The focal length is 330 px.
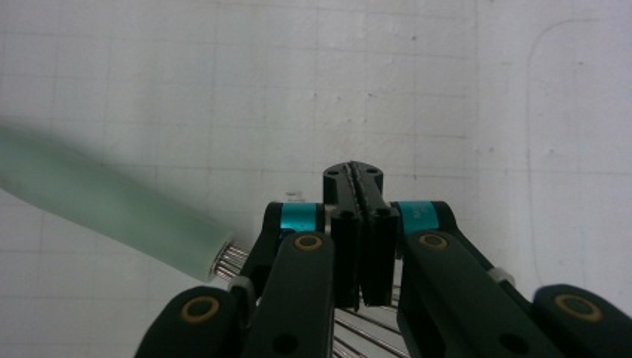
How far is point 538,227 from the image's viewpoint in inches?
5.77

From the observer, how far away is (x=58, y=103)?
0.14m

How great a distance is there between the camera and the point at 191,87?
0.477ft

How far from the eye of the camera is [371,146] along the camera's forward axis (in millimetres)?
146

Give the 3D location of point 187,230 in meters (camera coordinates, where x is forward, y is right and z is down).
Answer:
(0.134, -0.053, 0.021)

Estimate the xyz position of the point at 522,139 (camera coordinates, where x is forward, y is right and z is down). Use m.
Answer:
(0.149, 0.096, -0.018)

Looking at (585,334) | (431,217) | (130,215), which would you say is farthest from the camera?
(130,215)

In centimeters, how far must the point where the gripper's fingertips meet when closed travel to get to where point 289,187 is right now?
3.7

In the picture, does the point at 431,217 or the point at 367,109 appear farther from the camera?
the point at 367,109

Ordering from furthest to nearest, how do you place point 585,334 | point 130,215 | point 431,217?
point 130,215 → point 431,217 → point 585,334

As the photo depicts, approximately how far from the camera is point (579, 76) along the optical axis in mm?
153

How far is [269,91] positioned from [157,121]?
0.169ft

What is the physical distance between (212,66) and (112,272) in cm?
10.0

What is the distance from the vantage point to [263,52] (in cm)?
14.8

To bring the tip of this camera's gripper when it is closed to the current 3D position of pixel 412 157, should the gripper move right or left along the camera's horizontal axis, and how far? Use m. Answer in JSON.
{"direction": "right", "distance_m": 0.035}

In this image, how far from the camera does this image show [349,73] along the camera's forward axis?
0.487 ft

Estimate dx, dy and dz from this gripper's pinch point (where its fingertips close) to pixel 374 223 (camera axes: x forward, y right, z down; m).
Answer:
(-0.038, 0.005, 0.004)

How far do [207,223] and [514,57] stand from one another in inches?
6.32

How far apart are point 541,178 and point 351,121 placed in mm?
92

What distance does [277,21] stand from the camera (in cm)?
14.9

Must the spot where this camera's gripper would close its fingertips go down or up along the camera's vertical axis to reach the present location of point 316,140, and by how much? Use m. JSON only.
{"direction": "up", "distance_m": 0.023}

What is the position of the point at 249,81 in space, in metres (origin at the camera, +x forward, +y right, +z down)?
(0.146, -0.030, -0.044)

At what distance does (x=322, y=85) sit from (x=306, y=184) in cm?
4.6

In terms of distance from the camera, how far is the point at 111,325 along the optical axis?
137 mm

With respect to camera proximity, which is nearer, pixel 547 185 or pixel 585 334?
pixel 585 334

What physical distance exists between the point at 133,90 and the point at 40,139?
44 mm

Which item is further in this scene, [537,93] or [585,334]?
[537,93]
